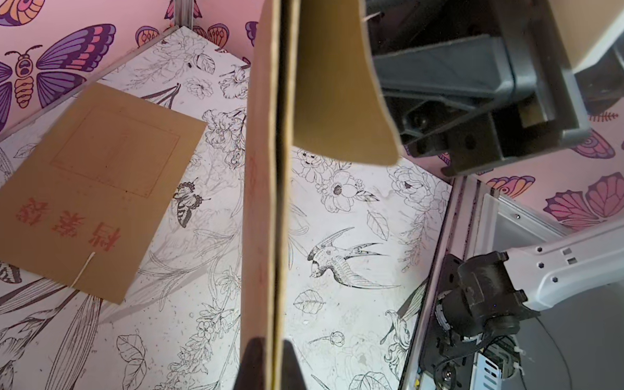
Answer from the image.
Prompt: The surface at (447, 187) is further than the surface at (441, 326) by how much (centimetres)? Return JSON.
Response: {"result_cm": 17.8}

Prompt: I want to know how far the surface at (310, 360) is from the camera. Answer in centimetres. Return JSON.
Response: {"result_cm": 51.1}

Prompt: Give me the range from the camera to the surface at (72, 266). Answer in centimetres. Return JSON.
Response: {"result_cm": 46.2}

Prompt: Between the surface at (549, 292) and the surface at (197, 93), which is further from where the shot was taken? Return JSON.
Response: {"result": "surface at (197, 93)"}

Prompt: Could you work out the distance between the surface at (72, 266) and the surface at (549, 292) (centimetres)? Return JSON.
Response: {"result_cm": 61.5}

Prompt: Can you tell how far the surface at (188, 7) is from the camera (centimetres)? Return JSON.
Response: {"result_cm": 78.5}

